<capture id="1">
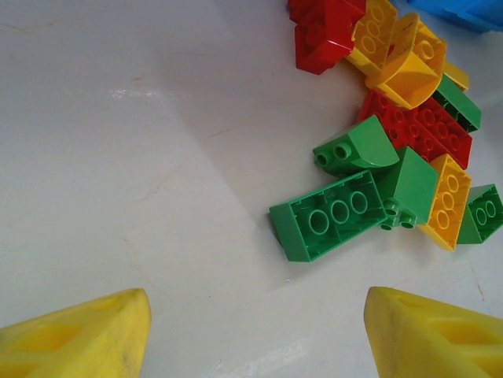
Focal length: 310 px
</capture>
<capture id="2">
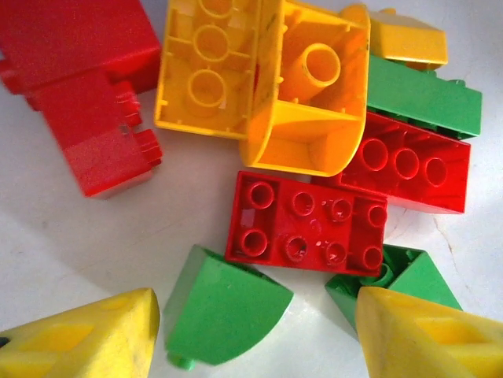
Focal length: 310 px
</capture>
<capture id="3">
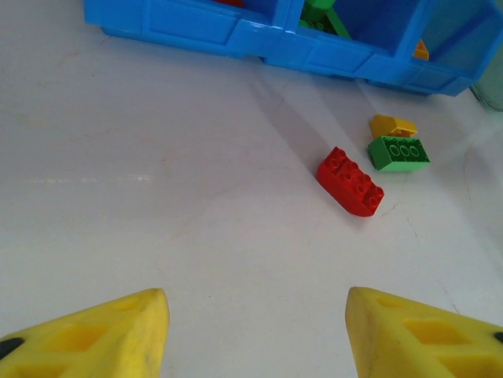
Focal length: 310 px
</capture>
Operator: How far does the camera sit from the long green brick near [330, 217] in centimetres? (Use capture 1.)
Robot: 16.4
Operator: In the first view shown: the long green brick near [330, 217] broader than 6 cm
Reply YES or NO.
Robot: NO
